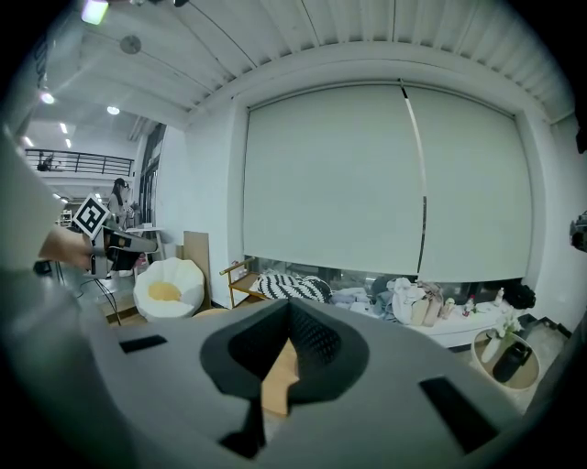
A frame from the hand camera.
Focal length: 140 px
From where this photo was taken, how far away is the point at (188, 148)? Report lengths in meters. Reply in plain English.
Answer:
The depth is 1.61 meters.
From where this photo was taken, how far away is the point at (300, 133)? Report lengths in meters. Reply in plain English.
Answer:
The depth is 1.17 meters.
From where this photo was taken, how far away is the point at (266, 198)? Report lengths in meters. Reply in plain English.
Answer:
The depth is 1.37 meters.
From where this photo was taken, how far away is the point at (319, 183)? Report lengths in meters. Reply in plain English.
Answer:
The depth is 1.15 meters.
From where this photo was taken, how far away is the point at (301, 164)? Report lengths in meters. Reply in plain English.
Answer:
The depth is 1.20 meters.
